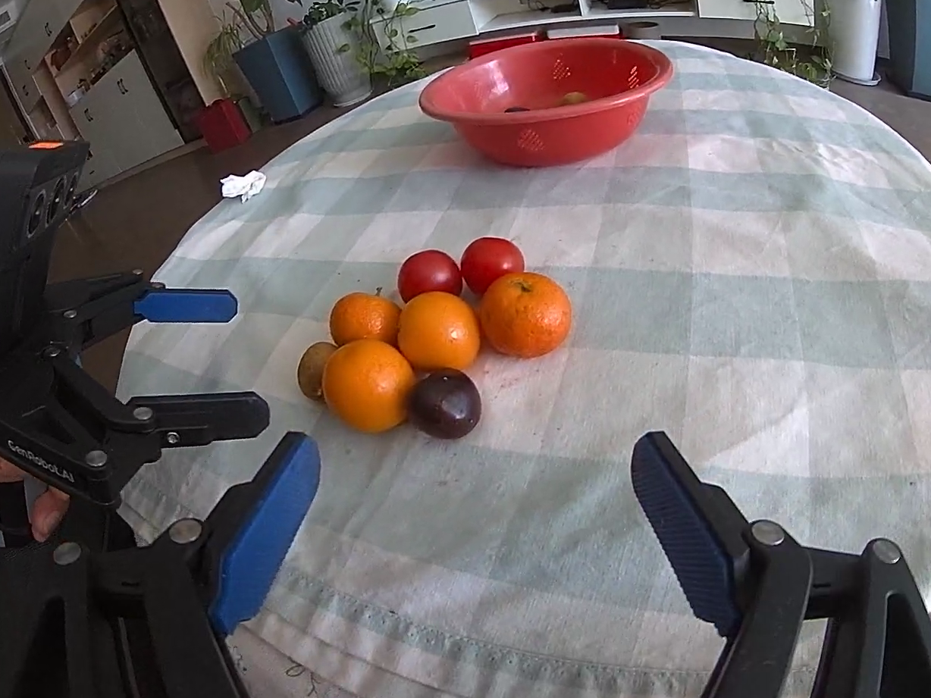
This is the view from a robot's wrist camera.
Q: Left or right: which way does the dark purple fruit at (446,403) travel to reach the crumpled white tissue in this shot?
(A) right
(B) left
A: (B)
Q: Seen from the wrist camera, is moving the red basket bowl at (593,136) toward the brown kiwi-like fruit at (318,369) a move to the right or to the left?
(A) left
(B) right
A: (A)
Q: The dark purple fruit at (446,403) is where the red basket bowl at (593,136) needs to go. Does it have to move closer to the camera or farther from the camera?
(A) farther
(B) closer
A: (B)
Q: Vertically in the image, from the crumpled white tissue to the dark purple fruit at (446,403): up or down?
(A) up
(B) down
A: (B)
